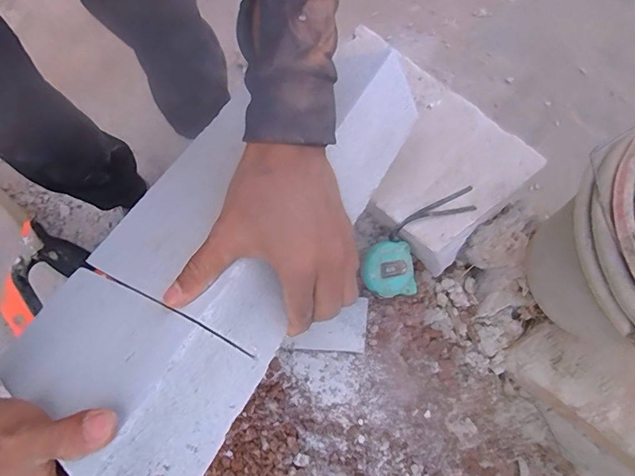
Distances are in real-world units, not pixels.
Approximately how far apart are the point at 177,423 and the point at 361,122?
0.260 metres

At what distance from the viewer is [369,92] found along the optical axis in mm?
359

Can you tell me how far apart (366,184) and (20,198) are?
86.1 centimetres

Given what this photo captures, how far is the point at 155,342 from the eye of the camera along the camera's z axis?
0.878ft

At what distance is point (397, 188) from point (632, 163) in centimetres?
23.7

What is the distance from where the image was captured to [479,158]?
1.800ft

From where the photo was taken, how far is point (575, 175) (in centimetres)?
112.8

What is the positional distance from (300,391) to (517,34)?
4.110ft

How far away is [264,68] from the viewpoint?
0.252 meters

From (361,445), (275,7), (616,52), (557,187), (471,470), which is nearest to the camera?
(275,7)

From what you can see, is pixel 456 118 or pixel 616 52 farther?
pixel 616 52

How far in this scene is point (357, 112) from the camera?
1.152ft

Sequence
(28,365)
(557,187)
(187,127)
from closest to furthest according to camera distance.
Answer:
(28,365) → (187,127) → (557,187)

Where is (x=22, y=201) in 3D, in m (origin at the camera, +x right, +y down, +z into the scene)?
(-0.625, -0.078, 0.906)

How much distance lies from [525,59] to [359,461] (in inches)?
47.73

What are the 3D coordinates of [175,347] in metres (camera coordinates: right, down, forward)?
(-0.084, 0.065, 0.255)

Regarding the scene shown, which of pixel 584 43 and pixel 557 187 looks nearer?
pixel 557 187

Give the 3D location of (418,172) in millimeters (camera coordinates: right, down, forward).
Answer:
(128, -83, 541)

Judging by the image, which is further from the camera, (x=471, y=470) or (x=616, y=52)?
(x=616, y=52)

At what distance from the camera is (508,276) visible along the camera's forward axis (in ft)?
1.889

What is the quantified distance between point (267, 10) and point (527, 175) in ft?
1.398

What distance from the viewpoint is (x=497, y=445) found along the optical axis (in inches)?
25.72

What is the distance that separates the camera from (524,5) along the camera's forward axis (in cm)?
127.8
